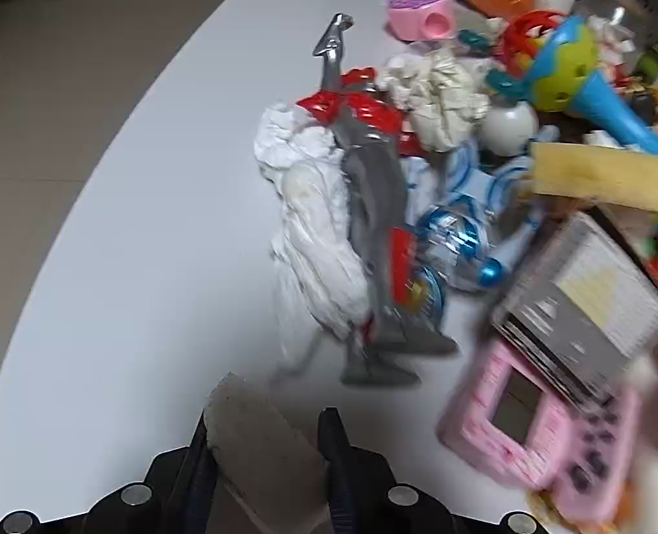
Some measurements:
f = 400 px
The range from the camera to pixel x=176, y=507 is 6.3 cm.
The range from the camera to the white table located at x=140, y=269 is 14.2 cm.
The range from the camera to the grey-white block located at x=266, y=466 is 9.2 cm.
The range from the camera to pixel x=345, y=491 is 7.6 cm.
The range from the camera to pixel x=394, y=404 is 13.0 cm.
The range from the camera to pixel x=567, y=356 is 11.5 cm.
